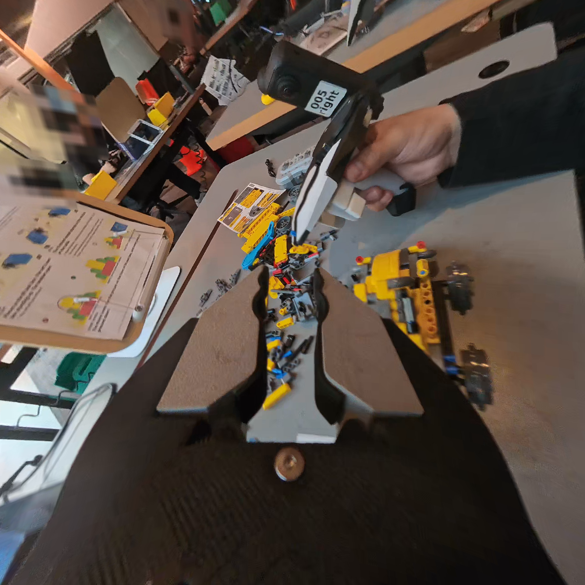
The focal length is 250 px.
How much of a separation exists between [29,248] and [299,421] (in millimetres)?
515

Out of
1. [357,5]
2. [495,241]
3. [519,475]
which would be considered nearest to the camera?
[519,475]

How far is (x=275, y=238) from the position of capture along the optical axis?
1.439 ft

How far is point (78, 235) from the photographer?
1.519 feet

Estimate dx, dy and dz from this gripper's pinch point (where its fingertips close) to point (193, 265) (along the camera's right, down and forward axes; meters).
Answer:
(-0.230, -0.047, 0.417)

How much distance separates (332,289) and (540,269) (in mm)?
222

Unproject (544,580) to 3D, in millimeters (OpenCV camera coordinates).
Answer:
(41, 46, 40)

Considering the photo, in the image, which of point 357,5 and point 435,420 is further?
point 357,5

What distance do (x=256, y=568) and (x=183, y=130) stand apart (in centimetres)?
234.0

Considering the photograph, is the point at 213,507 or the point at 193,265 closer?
the point at 213,507

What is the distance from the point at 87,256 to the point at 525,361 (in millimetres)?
624

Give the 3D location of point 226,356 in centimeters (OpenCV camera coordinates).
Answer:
(-2.1, 2.0, 7.8)

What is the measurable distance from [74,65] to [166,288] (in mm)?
1568

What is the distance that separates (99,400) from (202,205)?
0.55 meters

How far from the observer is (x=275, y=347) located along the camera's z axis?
0.32 metres

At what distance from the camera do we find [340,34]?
1.681 ft

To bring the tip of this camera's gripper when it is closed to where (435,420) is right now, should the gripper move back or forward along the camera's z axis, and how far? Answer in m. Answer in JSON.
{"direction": "back", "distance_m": 0.091}

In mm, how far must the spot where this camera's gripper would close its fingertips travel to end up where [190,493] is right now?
120

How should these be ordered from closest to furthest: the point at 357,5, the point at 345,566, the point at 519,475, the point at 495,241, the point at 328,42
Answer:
the point at 345,566 < the point at 519,475 < the point at 495,241 < the point at 357,5 < the point at 328,42

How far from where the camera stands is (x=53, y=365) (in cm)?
251.7

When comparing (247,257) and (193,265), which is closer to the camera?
(247,257)

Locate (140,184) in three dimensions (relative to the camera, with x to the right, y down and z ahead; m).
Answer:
(-1.011, -0.720, 1.637)

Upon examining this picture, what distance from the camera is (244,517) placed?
0.04 m

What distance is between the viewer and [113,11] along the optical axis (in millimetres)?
4750

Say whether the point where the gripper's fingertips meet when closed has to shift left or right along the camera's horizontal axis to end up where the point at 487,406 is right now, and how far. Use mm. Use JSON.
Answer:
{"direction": "right", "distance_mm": 150}

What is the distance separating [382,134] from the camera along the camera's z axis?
24.0 cm

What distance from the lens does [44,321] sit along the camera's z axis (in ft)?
1.19
